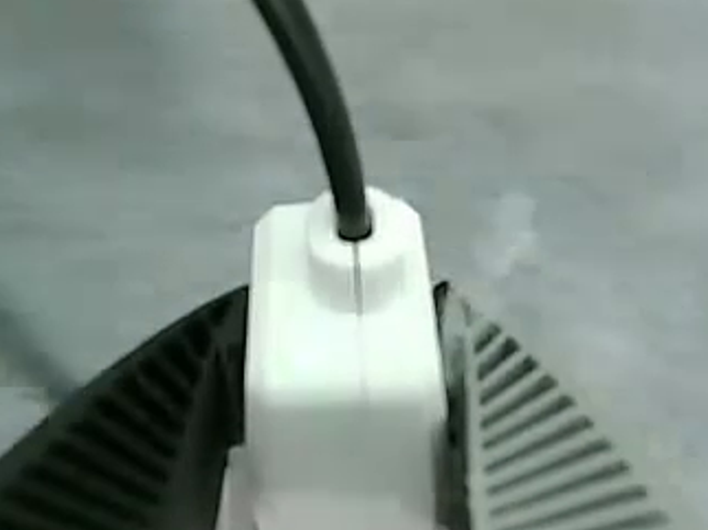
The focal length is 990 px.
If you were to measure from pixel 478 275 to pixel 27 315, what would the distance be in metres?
0.108

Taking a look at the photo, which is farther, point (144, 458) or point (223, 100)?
point (223, 100)

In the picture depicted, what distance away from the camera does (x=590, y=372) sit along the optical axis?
212 millimetres

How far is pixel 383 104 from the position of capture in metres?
0.209

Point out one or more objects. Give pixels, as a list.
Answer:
- held plug (335,418)

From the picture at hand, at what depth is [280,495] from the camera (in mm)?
114

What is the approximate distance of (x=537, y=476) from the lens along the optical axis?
0.314ft

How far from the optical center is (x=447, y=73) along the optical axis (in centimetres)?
20.5

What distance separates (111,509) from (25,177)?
0.502ft

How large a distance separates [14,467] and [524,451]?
4.9 cm

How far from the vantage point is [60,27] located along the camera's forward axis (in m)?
0.220

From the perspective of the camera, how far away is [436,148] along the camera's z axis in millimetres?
209

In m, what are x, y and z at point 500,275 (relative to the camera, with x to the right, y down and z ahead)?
(0.031, 0.002, 0.212)

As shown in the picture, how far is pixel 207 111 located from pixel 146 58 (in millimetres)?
18

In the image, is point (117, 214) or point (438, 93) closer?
point (438, 93)

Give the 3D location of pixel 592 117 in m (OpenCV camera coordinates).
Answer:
(0.048, -0.030, 0.201)

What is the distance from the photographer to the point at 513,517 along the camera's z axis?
9.1cm

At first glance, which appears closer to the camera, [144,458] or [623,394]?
[144,458]
